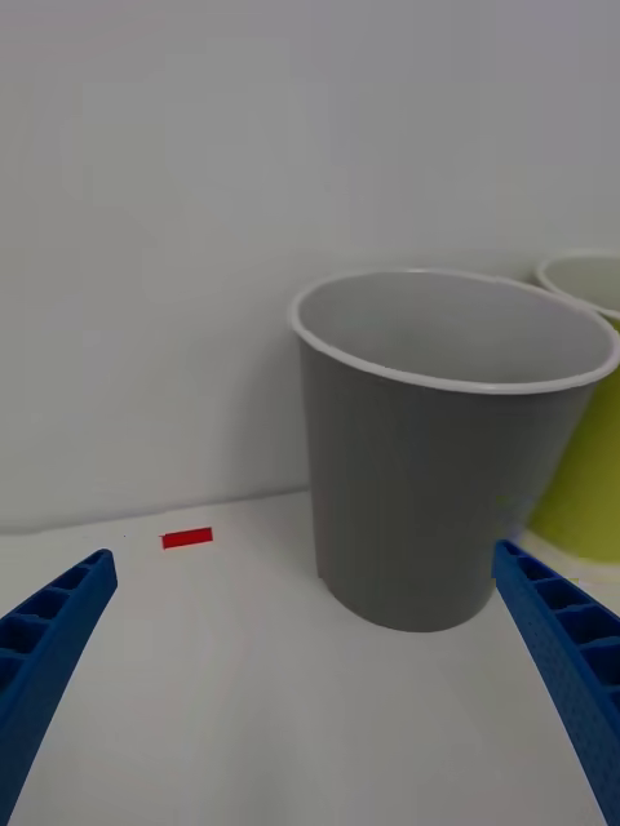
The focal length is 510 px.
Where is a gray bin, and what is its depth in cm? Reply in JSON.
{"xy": [432, 478], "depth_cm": 29.7}
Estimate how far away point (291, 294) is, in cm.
42.2
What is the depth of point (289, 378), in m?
0.461
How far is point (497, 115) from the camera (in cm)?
39.6
